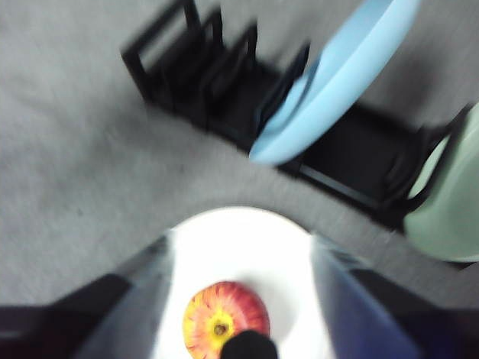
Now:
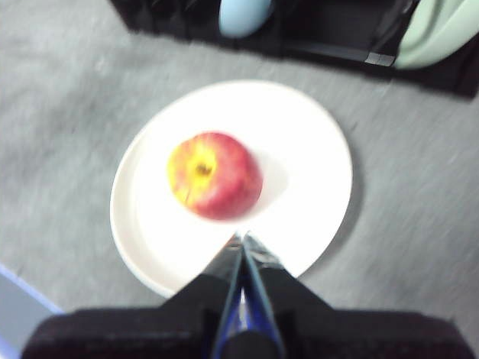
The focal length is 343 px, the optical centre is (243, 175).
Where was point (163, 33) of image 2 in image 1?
[180, 115]
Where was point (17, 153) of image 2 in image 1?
[18, 227]
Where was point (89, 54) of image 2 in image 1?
[101, 120]
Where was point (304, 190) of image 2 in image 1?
[306, 338]
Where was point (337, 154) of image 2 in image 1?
hidden
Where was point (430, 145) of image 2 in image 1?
hidden
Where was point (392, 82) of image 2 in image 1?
[396, 231]
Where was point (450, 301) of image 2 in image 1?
out of view
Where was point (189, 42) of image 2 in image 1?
[206, 133]
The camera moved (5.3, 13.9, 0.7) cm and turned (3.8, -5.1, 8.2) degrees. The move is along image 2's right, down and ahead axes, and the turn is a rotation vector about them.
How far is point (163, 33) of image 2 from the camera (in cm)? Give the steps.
Match in image 1: (180, 115)
Lens distortion: small
Corrected for the turn = (180, 115) rotated by (-3.8, 5.1, -8.2) degrees = (205, 146)
Shift in y = 146 − 33 = 113 px
Pixels from centre = 146 − 175 = -29 px
Depth = (focal length × move down − pixels from centre × move ahead) / shift = (343 × 13.9 − (-29) × 0.7) / 113 = (4767.7 − (-20.3)) / 113 = 4788 / 113 = 42.4 cm
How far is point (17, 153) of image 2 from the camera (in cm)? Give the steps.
Match in image 1: (18, 227)
Lens distortion: small
Corrected for the turn = (18, 227) rotated by (-3.8, 5.1, -8.2) degrees = (67, 276)
Shift in y = 276 − 153 = 123 px
Pixels from centre = 276 − 175 = 101 px
Depth = (focal length × move down − pixels from centre × move ahead) / shift = (343 × 13.9 − 101 × 0.7) / 123 = (4767.7 − 70.7) / 123 = 4697 / 123 = 38.2 cm
